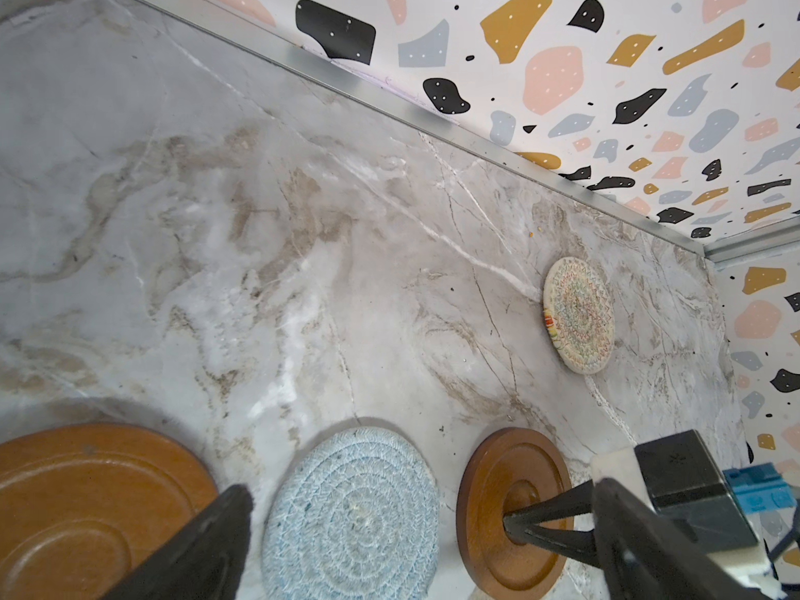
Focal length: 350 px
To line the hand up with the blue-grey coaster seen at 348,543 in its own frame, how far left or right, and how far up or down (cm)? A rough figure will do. 4 centimeters to the left, 11 centimeters down.
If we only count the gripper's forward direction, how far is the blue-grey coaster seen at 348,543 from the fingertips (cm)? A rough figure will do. 6 centimeters.
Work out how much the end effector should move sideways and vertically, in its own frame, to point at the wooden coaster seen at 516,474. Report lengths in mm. 74 millimeters to the right, 130 millimeters down.
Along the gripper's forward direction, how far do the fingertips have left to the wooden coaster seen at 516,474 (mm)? 115 millimeters.
